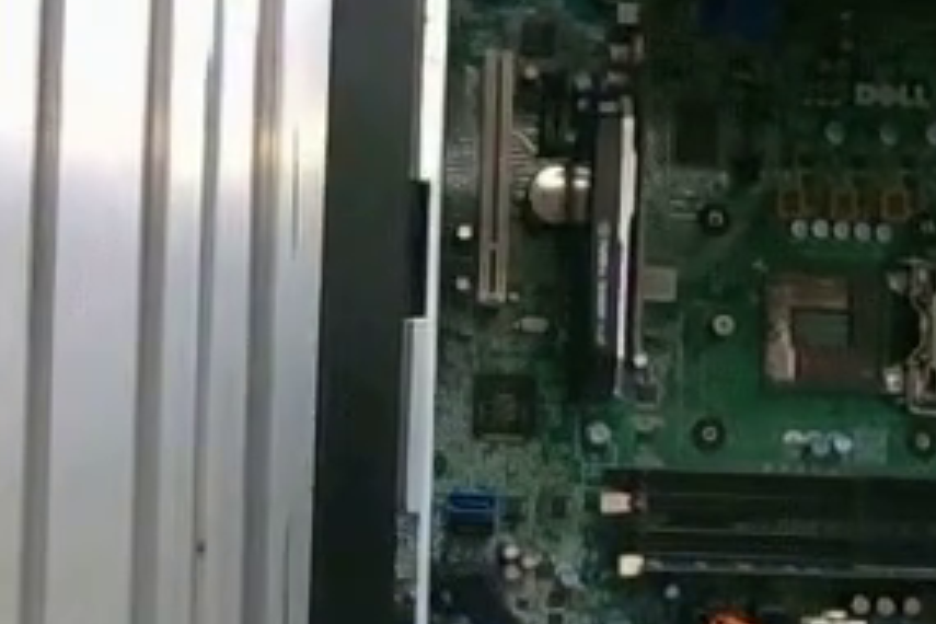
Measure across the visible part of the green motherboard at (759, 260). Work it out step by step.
Physical size ≈ 19.7 cm
Opposite edges: (746, 612), (768, 44)
Size in the image = √((768 - 746)² + (612 - 44)²) = 568 px
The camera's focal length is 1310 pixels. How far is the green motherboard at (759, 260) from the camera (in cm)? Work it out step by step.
Distance from the camera = focal length × physical size / size in the image = 1310 × 19.7 / 568 = 45.4 cm
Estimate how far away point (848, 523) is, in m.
0.44
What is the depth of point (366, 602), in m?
0.29
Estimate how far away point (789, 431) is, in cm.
45.1
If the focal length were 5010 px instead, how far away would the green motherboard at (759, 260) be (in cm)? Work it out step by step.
Distance from the camera = focal length × physical size / size in the image = 5010 × 19.7 / 568 = 173.8 cm
